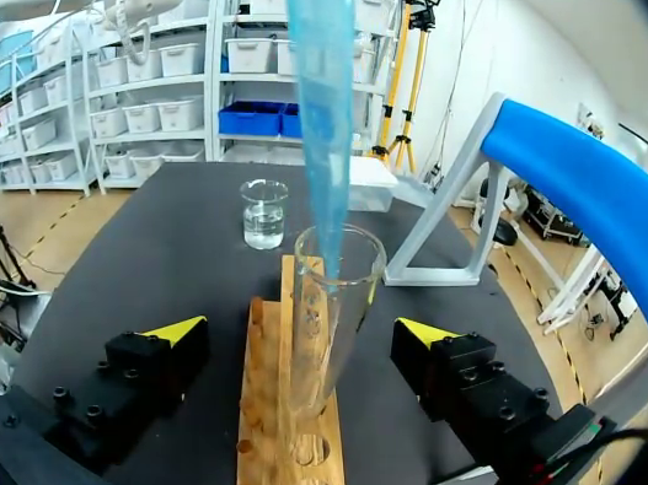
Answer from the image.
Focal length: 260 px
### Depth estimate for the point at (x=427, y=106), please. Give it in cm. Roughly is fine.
The camera is 202 cm from the point at (x=427, y=106).

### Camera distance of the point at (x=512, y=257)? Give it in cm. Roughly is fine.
I'd estimate 185 cm.

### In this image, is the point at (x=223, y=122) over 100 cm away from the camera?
yep

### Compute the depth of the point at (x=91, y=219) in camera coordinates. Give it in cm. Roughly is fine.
Around 144 cm.

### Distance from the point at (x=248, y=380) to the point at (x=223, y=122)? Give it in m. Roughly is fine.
Around 1.67 m.

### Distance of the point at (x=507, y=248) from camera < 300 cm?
yep

